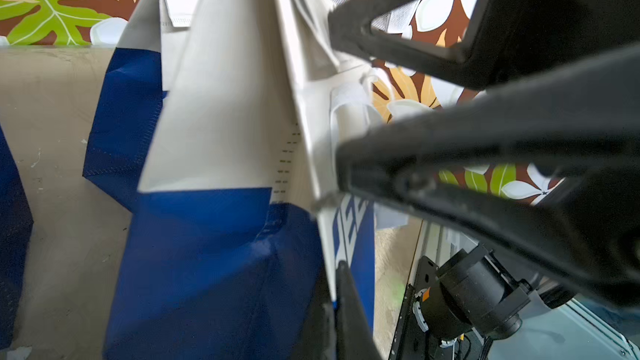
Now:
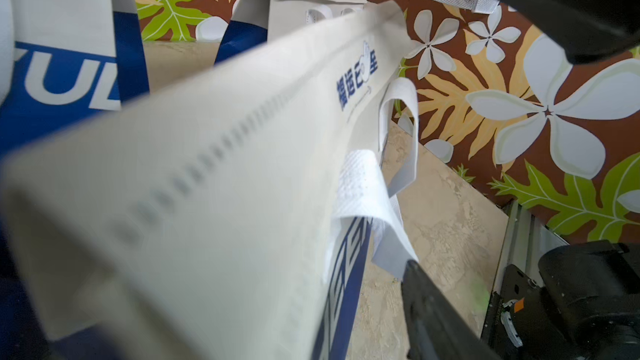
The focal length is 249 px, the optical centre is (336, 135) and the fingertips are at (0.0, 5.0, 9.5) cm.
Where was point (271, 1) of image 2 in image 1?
[162, 33]
